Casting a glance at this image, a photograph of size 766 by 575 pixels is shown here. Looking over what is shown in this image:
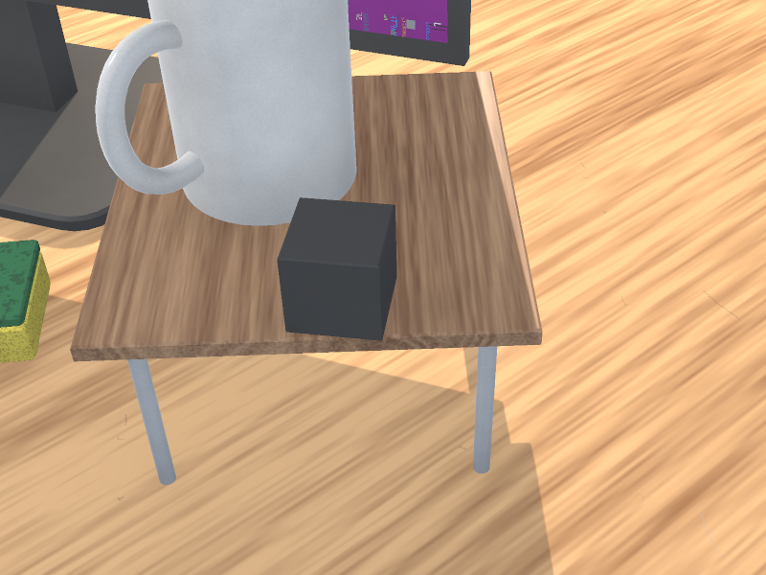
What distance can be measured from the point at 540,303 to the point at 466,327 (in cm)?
15.6

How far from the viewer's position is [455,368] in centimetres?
48.5

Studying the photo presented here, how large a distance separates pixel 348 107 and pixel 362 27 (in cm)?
12.4

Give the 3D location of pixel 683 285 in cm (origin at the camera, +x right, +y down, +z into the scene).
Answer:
(14.8, -0.1, 52.4)

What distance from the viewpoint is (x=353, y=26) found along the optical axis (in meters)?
0.520

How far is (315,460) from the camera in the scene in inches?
17.61

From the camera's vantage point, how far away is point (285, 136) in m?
0.390

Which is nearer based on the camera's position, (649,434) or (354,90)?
(649,434)

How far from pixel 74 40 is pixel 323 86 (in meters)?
0.403

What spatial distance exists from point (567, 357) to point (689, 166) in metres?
0.173

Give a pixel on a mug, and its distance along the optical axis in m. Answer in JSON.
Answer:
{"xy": [240, 104], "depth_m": 0.378}

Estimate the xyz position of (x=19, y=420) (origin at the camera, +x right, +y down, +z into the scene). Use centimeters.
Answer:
(-16.1, 5.9, 46.9)

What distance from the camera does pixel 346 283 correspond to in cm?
34.8

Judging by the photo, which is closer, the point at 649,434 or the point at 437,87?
the point at 649,434

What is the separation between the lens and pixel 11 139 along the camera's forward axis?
62.0 centimetres

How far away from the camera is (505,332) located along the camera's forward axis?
0.367 metres

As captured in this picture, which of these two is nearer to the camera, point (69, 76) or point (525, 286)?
point (525, 286)

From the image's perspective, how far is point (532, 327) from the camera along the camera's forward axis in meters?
0.367
